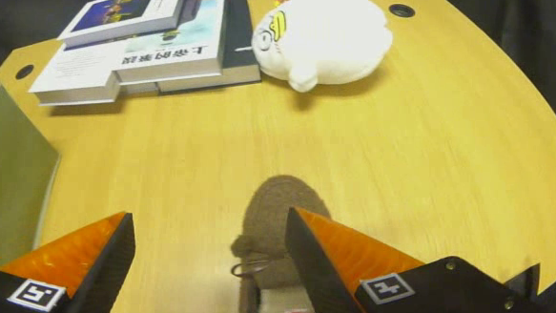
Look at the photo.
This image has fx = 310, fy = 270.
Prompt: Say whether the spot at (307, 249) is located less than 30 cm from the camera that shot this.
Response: Yep

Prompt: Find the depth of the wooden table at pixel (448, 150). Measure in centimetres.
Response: 35.4

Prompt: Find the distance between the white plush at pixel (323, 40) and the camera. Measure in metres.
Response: 0.369

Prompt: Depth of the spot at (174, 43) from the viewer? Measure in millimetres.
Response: 411

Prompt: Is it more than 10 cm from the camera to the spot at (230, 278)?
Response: Yep

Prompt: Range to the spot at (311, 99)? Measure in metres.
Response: 0.418

